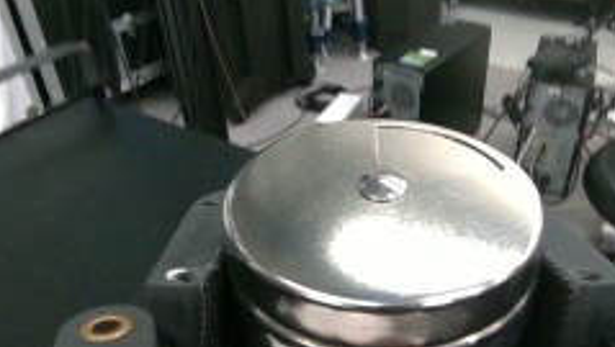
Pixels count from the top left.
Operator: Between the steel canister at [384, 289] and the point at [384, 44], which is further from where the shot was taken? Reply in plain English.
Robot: The point at [384, 44], I'd say.
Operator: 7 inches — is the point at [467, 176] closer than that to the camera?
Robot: yes
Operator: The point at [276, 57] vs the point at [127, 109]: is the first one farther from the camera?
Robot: yes
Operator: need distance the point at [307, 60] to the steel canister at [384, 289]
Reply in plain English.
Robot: About 86 inches apart.
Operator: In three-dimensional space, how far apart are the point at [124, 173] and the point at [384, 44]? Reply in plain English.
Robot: About 88 inches, straight-line.
